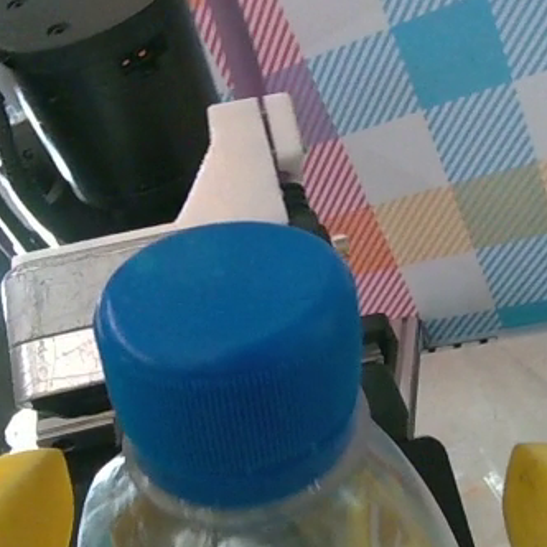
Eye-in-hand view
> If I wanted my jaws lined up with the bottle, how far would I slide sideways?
0.3 cm to the left.
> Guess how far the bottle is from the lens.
6.9 cm.
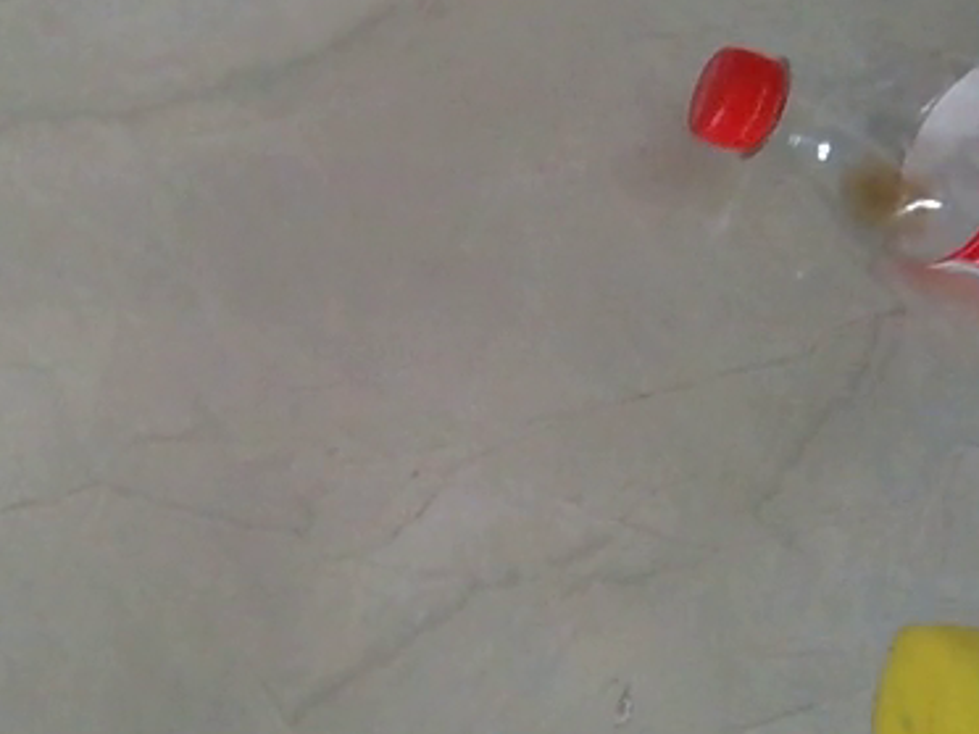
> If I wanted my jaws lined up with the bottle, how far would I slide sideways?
19.5 cm to the right.
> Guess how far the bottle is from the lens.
34.5 cm.
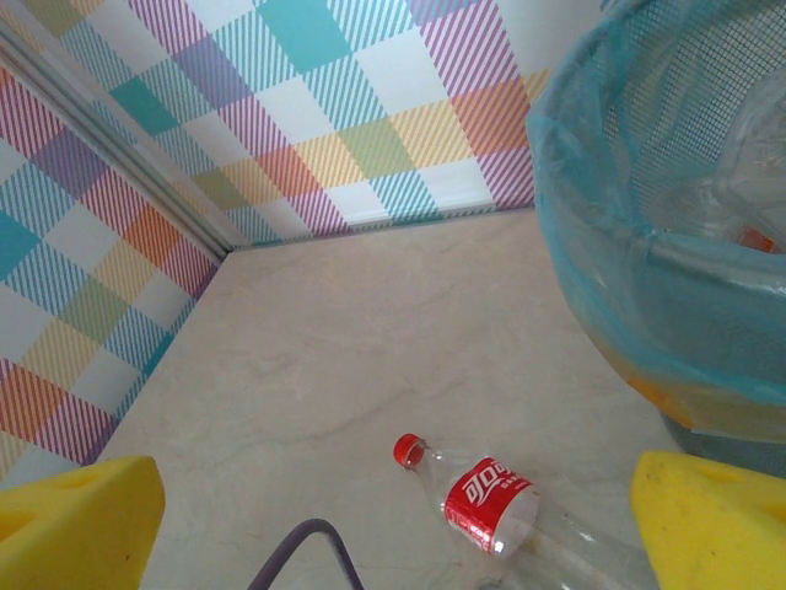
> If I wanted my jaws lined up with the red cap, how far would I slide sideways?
1.7 cm to the right.
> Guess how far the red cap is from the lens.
44.6 cm.
